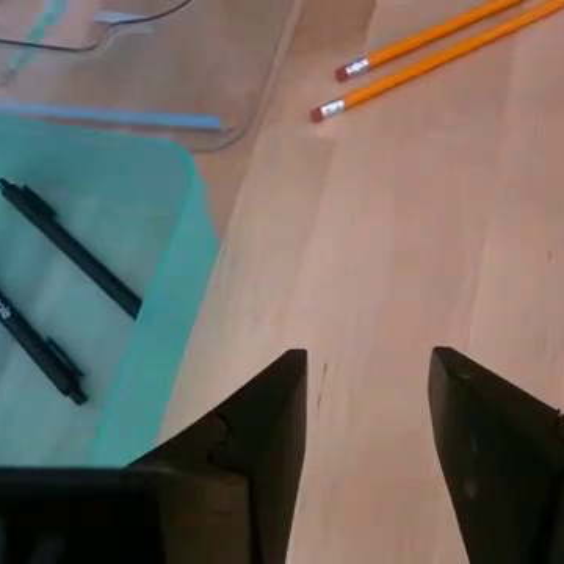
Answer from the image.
If the black pen at [32, 206] is your reference, is the orange pencil at [464, 47] up or down in this image?
Answer: up
Seen from the wrist camera, is moving the orange pencil at [464, 47] toward the black pen at [32, 206] a move to the right or to the left?
Answer: left
